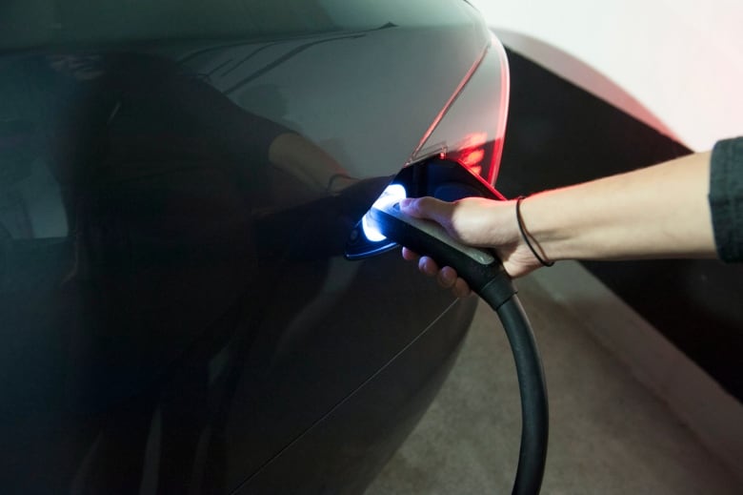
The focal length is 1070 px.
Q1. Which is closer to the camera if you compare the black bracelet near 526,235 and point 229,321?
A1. The nearer one is point 229,321.

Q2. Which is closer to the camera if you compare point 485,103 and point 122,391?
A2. The nearer one is point 122,391.

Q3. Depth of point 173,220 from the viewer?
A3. 30.4in or so.

